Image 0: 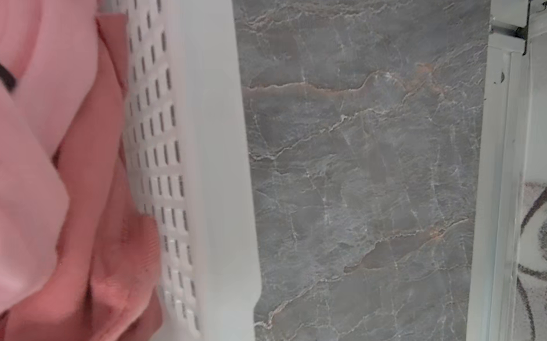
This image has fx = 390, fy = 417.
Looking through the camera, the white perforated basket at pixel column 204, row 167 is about 10.9 cm away.
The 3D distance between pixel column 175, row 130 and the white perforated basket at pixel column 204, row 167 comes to 1.6 cm.
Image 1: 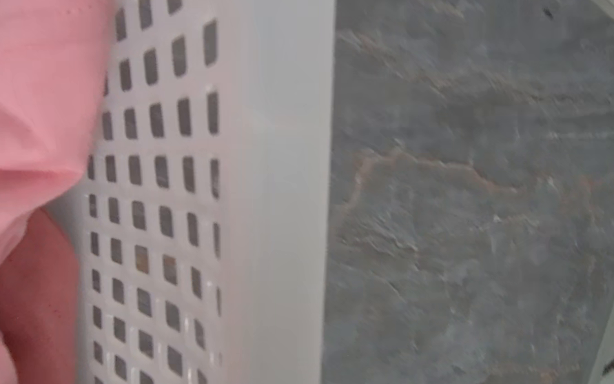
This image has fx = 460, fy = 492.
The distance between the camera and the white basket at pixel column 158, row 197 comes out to 10.9 cm.
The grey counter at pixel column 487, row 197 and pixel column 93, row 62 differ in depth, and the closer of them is pixel column 93, row 62.
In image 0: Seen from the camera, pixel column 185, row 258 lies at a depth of 12.1 cm.
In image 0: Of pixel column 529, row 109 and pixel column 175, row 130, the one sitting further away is pixel column 529, row 109.
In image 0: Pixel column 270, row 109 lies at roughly 22.2 cm from the camera.
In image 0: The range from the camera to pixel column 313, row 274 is 22.7 cm.
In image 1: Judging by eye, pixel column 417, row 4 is 20.4 cm from the camera.
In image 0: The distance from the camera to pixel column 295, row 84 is 22.7 cm.
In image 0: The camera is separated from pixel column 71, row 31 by 13.7 cm.
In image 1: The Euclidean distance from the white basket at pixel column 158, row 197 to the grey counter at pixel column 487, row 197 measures 17.1 cm.
